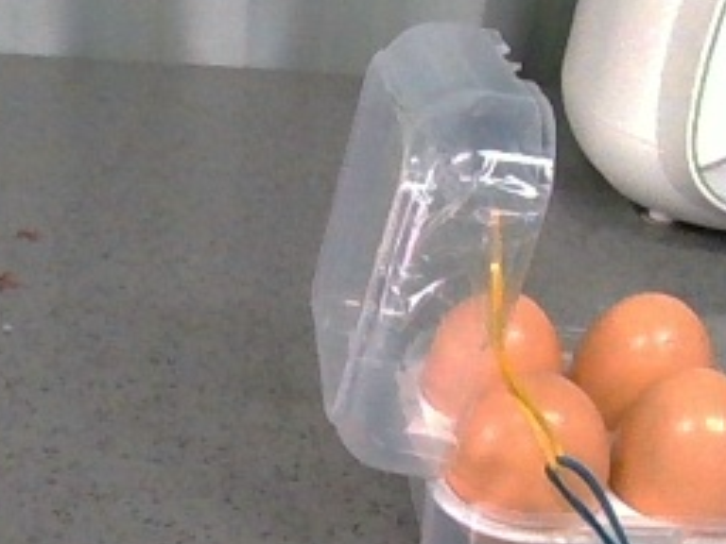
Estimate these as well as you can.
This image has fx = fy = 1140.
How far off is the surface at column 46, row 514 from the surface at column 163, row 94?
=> 431 millimetres
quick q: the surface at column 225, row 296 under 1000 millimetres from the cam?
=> yes
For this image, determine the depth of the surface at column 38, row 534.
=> 314 millimetres
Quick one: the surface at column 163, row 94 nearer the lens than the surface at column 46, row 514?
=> no
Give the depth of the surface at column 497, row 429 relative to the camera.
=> 294 millimetres
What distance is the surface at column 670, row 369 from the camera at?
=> 337 millimetres
